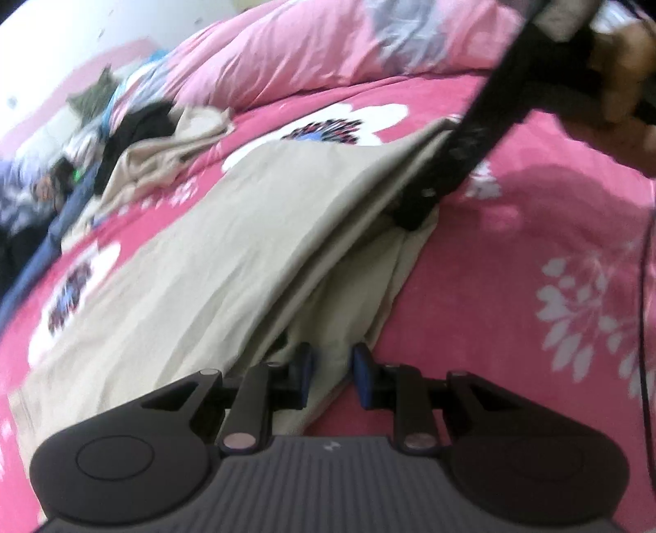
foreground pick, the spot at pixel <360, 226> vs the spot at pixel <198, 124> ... The spot at pixel <360, 226>.
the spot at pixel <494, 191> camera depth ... 20 cm.
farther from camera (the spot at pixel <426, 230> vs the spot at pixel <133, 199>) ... The spot at pixel <133, 199>.
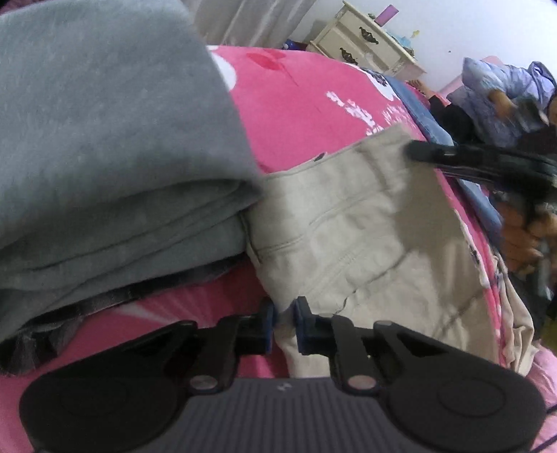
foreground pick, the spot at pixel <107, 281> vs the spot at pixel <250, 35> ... The spot at pixel <107, 281>.
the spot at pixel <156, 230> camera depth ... 11 cm.
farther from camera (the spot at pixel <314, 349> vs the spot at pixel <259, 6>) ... The spot at pixel <259, 6>.
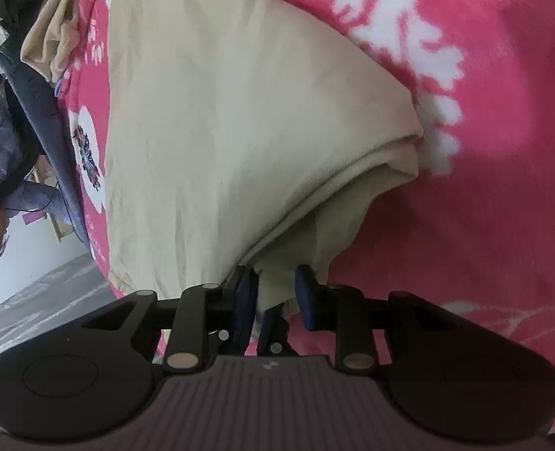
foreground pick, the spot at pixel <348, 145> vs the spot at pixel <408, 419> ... The spot at pixel <408, 419>.
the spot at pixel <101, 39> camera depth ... 23 cm.
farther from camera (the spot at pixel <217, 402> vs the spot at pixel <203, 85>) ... The spot at pixel <203, 85>.
